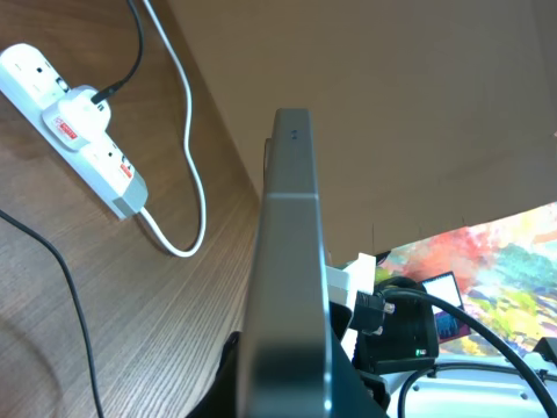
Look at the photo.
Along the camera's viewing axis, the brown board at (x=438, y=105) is seventy-seven centimetres out.
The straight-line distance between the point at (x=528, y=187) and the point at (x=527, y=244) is one hundred eighty-nine centimetres.
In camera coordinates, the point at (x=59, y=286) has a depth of thirty-five centimetres.
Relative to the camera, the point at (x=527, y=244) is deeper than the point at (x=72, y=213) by one hundred ninety-six centimetres.
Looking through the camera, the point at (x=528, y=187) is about eighty-one centimetres away.
